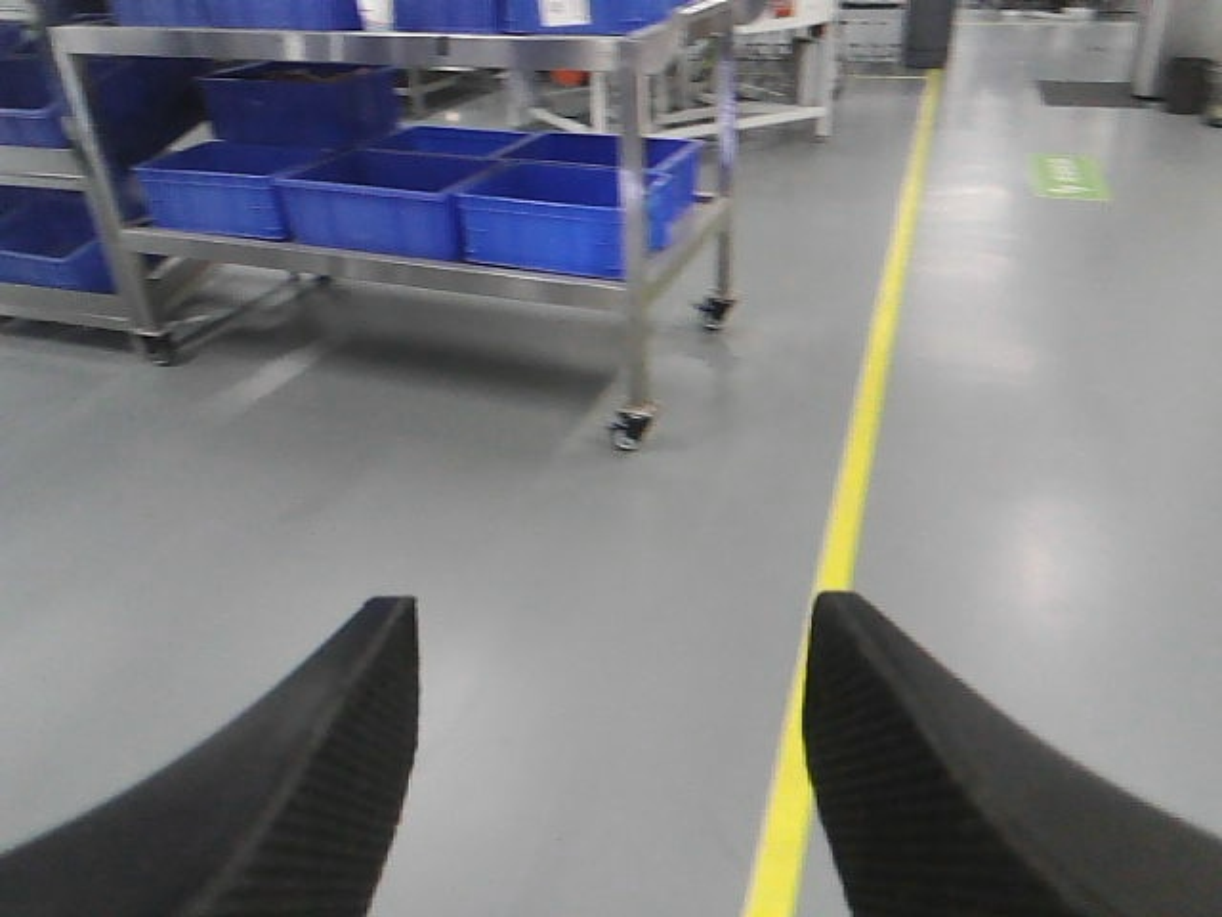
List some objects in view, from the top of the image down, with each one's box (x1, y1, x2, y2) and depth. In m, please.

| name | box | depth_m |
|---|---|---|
| metal rolling cart | [52, 0, 737, 451] | 1.792 |
| metal rolling cart | [0, 0, 200, 334] | 2.682 |
| blue plastic bin | [199, 63, 399, 149] | 2.602 |
| blue plastic bin | [369, 124, 529, 159] | 2.680 |
| blue plastic bin | [506, 134, 705, 216] | 2.313 |
| blue plastic bin | [134, 141, 327, 239] | 2.358 |
| blue plastic bin | [277, 151, 489, 260] | 2.202 |
| blue plastic bin | [458, 162, 672, 279] | 2.080 |
| blue plastic bin | [0, 189, 115, 292] | 2.885 |

